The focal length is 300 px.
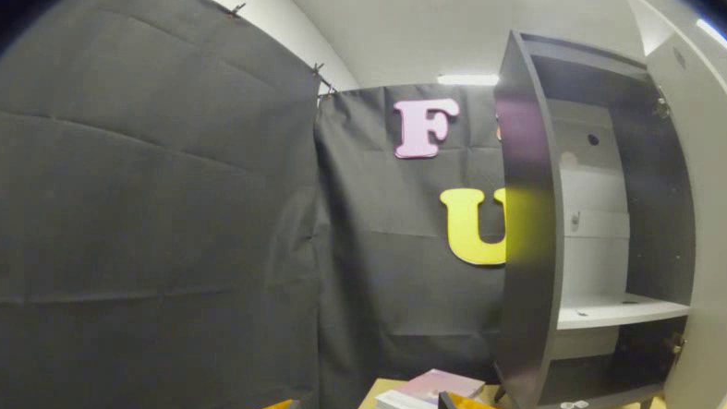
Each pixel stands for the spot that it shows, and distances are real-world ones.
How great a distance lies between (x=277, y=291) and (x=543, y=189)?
33.74 inches

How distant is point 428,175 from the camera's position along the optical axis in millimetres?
1224

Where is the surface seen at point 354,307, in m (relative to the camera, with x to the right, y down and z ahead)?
(-0.035, 0.446, 1.060)

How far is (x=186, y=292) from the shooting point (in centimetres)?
60.5

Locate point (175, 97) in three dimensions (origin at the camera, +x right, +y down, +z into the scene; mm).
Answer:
(-497, -351, 636)

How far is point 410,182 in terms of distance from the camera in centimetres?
123.3

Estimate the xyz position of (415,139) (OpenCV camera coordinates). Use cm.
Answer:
(23.3, -33.8, 130.5)

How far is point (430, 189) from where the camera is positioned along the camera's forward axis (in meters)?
1.198

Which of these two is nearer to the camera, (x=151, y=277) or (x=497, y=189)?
(x=151, y=277)

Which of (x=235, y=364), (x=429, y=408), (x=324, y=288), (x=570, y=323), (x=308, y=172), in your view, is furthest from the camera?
(x=308, y=172)

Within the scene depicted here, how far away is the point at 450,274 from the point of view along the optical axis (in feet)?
3.370

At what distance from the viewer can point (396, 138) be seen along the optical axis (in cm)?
133.4

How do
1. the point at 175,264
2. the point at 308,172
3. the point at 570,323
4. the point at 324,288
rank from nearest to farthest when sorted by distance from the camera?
the point at 570,323, the point at 175,264, the point at 324,288, the point at 308,172

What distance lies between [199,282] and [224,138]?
484 millimetres

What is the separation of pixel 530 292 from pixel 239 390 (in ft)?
2.748

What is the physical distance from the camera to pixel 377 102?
142.8cm

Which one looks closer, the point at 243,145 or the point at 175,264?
the point at 175,264

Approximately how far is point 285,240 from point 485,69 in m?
3.196

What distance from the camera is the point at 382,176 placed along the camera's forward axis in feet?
4.116

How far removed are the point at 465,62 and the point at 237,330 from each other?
343.7 centimetres

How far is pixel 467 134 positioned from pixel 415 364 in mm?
1117

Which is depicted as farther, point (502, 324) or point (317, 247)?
point (317, 247)

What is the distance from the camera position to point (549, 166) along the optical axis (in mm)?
421
